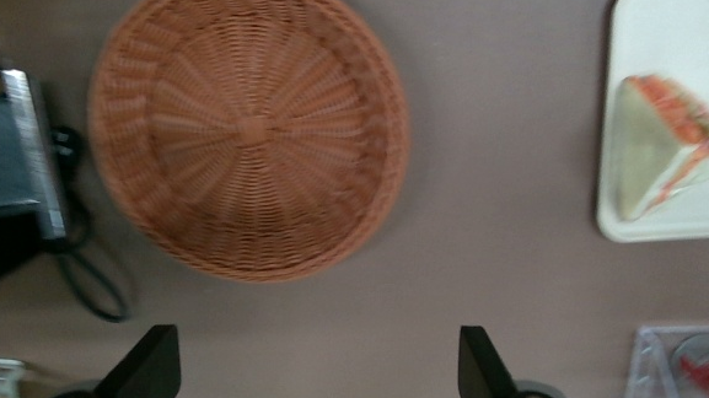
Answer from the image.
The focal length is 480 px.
What distance is the tray near x=678, y=25 from the camera at?
A) 144 centimeters B) 257 centimeters C) 81 centimeters D) 46 centimeters
D
what depth is the basket near x=250, y=135 at
A) 196 centimeters B) 394 centimeters C) 97 centimeters D) 48 centimeters
D
Distance, the tray near x=678, y=25 to the basket near x=250, y=135?
A) 10 centimeters B) 21 centimeters C) 43 centimeters
C
Before I do anything, I need to know how wide the basket near x=250, y=135 is.
A) 29 centimeters B) 19 centimeters C) 45 centimeters
A
